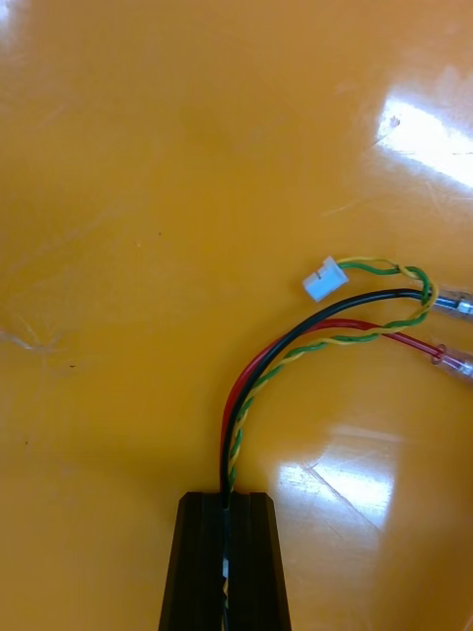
which nearer pixel (154, 547) vs the yellow bin at (148, 198): the yellow bin at (148, 198)
pixel (303, 120) or pixel (358, 441) nearer camera: pixel (303, 120)
less depth (pixel (95, 218) vs pixel (301, 477)): pixel (95, 218)
d(pixel (296, 70), the yellow bin at (148, 198)): 3.7 cm
nearer to lens (pixel (457, 405) / pixel (296, 70)): pixel (296, 70)
pixel (95, 218)–pixel (154, 547) distance: 8.7 cm
